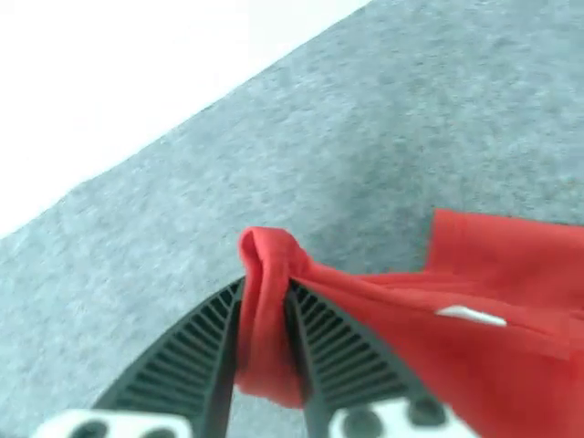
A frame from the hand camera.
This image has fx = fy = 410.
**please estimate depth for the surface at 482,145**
Somewhere near 282 mm.

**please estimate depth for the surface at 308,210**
Somewhere near 303 mm.

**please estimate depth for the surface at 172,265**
Somewhere near 321 mm.

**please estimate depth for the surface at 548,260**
Somewhere near 220 mm.

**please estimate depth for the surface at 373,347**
Somewhere near 97 mm.

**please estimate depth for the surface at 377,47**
Somewhere near 327 mm.

